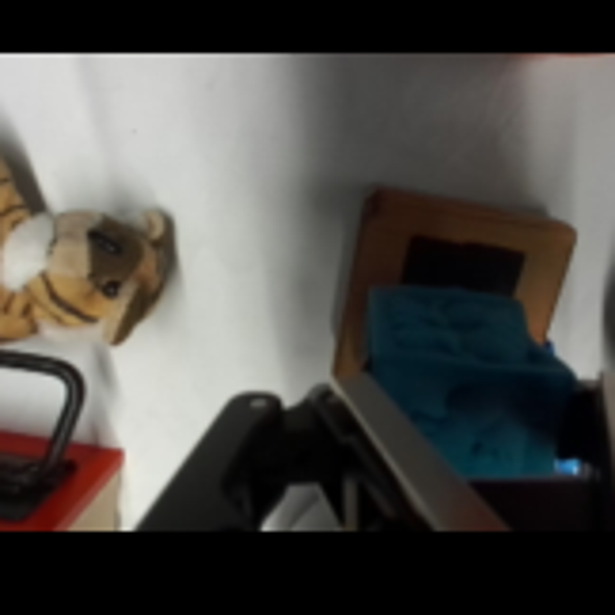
Along the optical axis, the wooden block seen at (465, 271) is offset behind the blue cube seen at (468, 385) by 7 cm.
The camera sees the surface at (586, 320) at a depth of 22 cm.
From the look of it, the surface at (100, 396) is 27 cm from the camera.
For the surface at (559, 184) versus the surface at (142, 408), the deeper object is the surface at (142, 408).
The estimated distance from the surface at (586, 320) to the wooden block seen at (465, 271) is 9 cm.
From the viewpoint of this photo, the surface at (533, 149) is 20 cm away.
